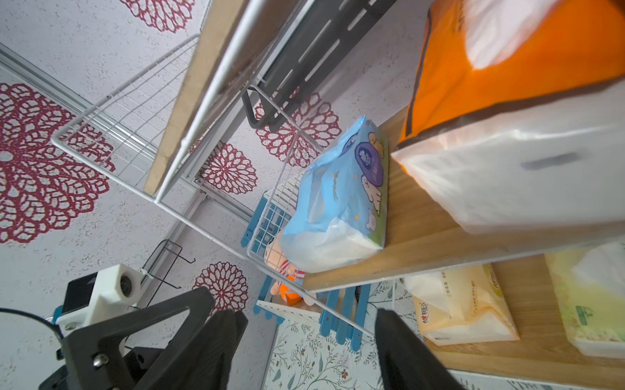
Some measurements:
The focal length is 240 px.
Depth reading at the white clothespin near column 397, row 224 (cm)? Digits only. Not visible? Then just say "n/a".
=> n/a
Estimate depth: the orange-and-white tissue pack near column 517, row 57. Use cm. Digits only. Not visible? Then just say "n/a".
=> 8.9
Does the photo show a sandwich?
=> no
